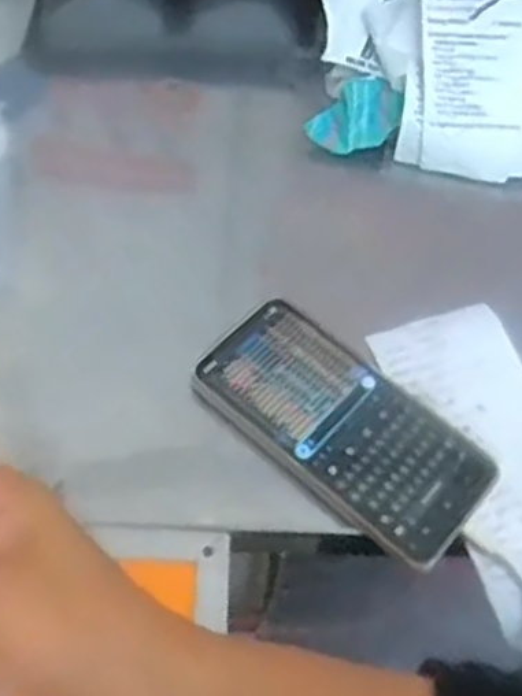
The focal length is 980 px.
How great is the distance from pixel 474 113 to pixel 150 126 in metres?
0.668

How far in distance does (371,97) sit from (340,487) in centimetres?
29.2

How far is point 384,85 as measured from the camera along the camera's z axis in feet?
2.251

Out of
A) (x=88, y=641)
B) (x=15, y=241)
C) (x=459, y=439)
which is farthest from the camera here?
(x=15, y=241)

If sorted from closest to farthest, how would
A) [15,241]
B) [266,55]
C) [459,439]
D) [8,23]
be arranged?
[459,439]
[15,241]
[266,55]
[8,23]

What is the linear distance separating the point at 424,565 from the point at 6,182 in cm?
35.5

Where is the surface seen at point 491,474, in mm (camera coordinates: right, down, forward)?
(127, 69, 558)

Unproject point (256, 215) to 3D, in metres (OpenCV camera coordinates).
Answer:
(-0.005, -0.150, 1.104)

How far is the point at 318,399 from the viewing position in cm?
57.4

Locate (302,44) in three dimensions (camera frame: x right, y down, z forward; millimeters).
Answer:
(35, -256, 808)

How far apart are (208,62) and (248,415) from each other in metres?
0.400

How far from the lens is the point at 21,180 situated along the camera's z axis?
0.652 m

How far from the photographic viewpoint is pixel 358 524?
21.39 inches

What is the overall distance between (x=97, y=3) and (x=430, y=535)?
532 millimetres

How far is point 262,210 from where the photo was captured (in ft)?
3.614

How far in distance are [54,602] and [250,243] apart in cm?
83.9

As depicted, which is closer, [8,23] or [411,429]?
[411,429]

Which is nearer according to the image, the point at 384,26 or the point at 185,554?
the point at 185,554

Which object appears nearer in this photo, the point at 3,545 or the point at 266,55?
the point at 3,545

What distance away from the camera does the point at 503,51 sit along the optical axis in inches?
26.91

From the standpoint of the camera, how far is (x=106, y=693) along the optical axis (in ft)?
1.019

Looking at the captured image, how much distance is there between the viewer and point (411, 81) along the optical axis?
2.229 ft

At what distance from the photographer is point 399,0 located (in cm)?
70.1
